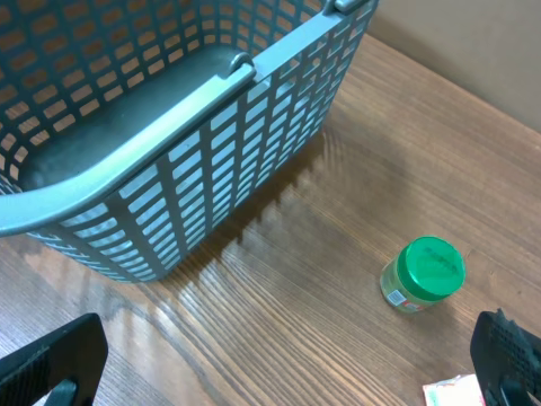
### Give the lateral move that would center the gripper on the jar.
0.136 m to the right

### How far ahead, along the approach direction, is the jar from the gripper fingers?
0.233 m

